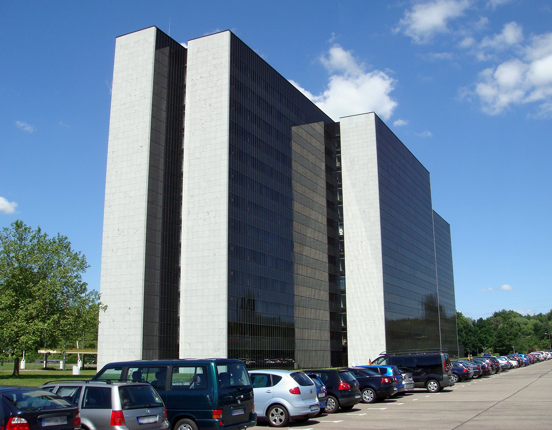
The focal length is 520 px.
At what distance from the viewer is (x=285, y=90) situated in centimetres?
7819

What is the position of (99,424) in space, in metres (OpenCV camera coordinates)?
(-3.91, 4.66, 11.55)

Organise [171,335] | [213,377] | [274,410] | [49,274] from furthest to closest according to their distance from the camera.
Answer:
[171,335]
[49,274]
[274,410]
[213,377]

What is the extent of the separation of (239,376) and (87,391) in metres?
4.01

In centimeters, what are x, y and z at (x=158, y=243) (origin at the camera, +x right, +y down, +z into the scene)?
(-1348, 332, 5981)

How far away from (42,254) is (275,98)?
41.3m

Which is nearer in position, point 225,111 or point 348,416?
point 348,416

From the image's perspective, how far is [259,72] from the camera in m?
71.1

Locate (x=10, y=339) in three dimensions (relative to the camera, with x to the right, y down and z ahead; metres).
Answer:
(-21.33, 10.00, 41.75)

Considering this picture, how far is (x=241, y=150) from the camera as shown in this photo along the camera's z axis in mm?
64500

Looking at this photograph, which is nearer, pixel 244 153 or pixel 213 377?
pixel 213 377

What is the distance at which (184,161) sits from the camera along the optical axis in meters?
62.9

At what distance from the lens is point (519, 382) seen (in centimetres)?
3791

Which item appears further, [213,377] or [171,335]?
[171,335]

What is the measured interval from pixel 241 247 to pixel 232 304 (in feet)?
23.2

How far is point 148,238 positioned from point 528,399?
143ft

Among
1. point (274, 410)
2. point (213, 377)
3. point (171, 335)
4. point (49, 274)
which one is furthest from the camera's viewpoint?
point (171, 335)

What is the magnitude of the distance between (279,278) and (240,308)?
1143 cm

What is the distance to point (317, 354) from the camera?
79.0m

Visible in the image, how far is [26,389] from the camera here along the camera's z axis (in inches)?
409

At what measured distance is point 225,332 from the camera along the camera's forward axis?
5762 cm

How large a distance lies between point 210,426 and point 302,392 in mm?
4716

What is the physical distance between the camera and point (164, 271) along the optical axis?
198 ft
